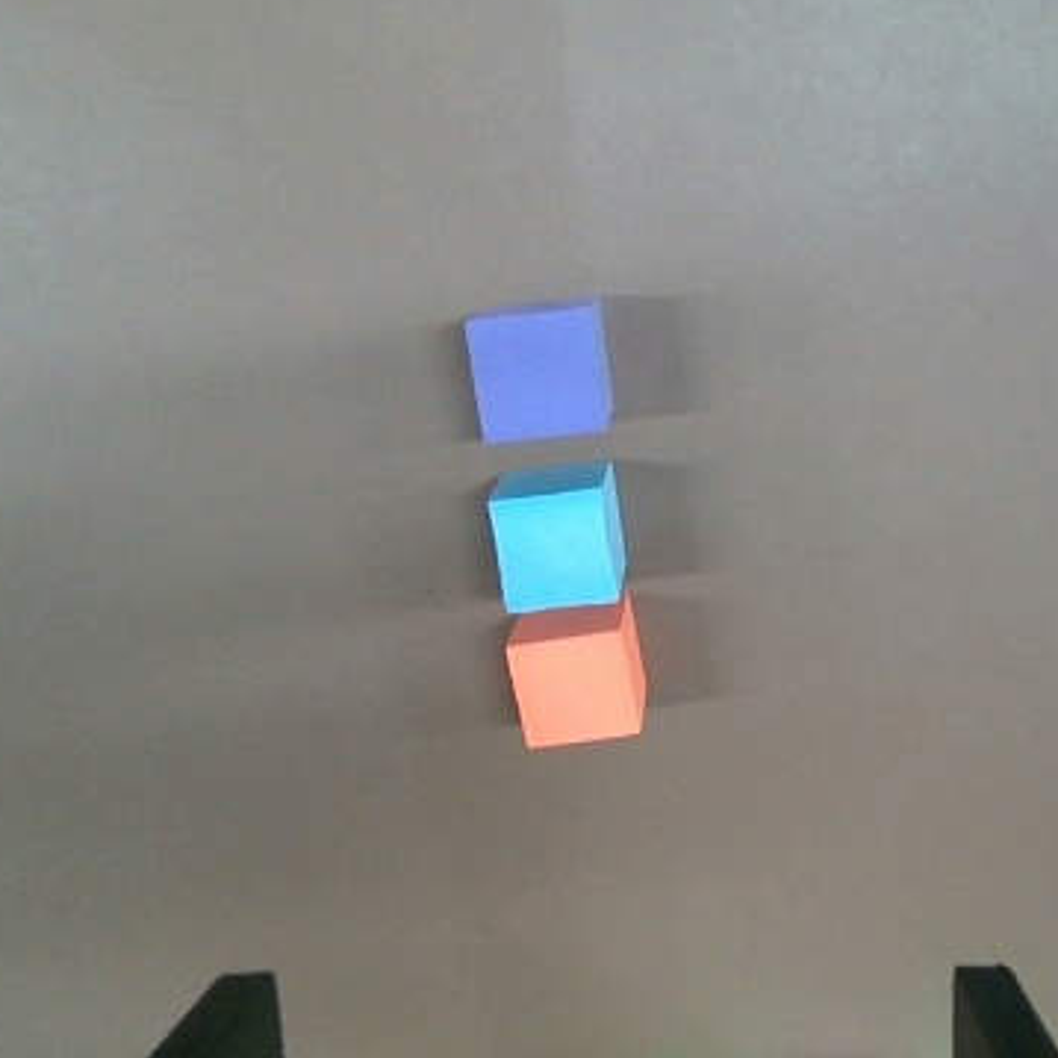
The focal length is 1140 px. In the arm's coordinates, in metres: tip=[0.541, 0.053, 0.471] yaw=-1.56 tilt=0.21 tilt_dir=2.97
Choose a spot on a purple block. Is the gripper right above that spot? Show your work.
Purple block: at (540, 358)
Spot straight below the gripper: (697, 403)
Offset right in the image ≈ -0.073 m
Offset up in the image ≈ 0.033 m
Image right, in the arm's axes = (cos(yaw), sin(yaw)) = (cos(-1.56), sin(-1.56)) = (0.011, -1.000)
Image up, in the arm's axes = (-sin(yaw), cos(yaw)) = (1.000, 0.011)
Move = offset right × image right + offset up × image up = -0.073 × (0.011, -1.000) + 0.033 × (1.000, 0.011) = (0.032, 0.073) m
Target = tip + move = (0.541, 0.053) + (0.032, 0.073) = (0.573, 0.126) m
Distance to move = √(0.032² + 0.073²) = 0.080 m
Lined up (within 0.02 m)? 0.080 ≥ 0.02, so no
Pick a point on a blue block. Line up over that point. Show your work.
Blue block: at (552, 514)
Spot straight below the gripper: (697, 403)
Offset right in the image ≈ -0.070 m
Offset up in the image ≈ -0.045 m
Image right, in the arm's axes = (cos(yaw), sin(yaw)) = (cos(-1.56), sin(-1.56)) = (0.011, -1.000)
Image up, in the arm's axes = (-sin(yaw), cos(yaw)) = (1.000, 0.011)
Move = offset right × image right + offset up × image up = -0.070 × (0.011, -1.000) + (-0.045) × (1.000, 0.011) = (-0.046, 0.070) m
Target = tip + move = (0.541, 0.053) + (-0.046, 0.070) = (0.495, 0.123) m
Distance to move = √((-0.046)² + 0.070²) = 0.084 m
Lined up before moving (within 0.02 m)? 0.084 ≥ 0.02, so no
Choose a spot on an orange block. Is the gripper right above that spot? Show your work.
Orange block: at (579, 676)
Spot straight below the gripper: (697, 403)
Offset right in the image ≈ -0.061 m
Offset up in the image ≈ -0.134 m
Image right, in the arm's axes = (cos(yaw), sin(yaw)) = (cos(-1.56), sin(-1.56)) = (0.011, -1.000)
Image up, in the arm's axes = (-sin(yaw), cos(yaw)) = (1.000, 0.011)
Move = offset right × image right + offset up × image up = -0.061 × (0.011, -1.000) + (-0.134) × (1.000, 0.011) = (-0.135, 0.060) m
Target = tip + move = (0.541, 0.053) + (-0.135, 0.060) = (0.406, 0.113) m
Distance to move = √((-0.135)² + 0.060²) = 0.148 m
Lined up (within 0.02 m)? 0.148 ≥ 0.02, so no
